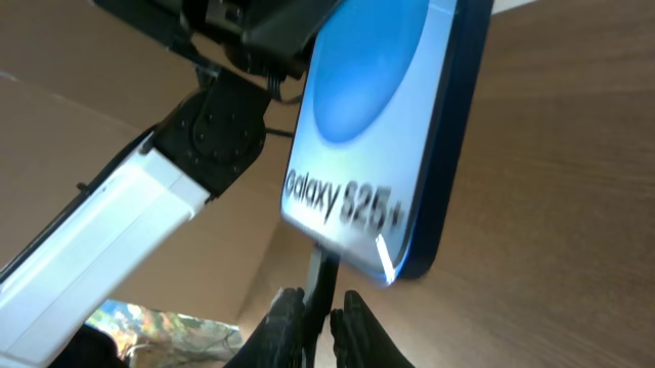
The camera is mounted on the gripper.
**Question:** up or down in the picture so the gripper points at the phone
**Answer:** up

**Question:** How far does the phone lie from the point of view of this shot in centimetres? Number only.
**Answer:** 7.5

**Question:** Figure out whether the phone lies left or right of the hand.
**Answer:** right

